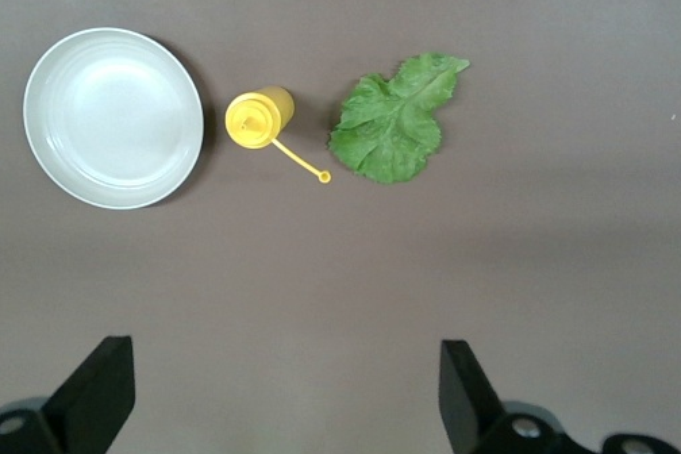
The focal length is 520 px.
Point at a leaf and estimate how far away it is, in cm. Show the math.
Position in the image: (384, 138)
Endpoints: (371, 179), (415, 57)
Apparent span = √((415 − 371)² + (179 − 57)²) = 130 px
Real span ≈ 14.3 cm
Distance from the camera = focal length × real span ÷ apparent span = 520 × 14.3 ÷ 130 = 57.2 cm
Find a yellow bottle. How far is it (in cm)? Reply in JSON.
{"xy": [258, 115], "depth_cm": 43.7}
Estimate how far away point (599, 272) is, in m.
0.610
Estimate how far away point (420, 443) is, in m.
0.665
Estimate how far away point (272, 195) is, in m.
0.605
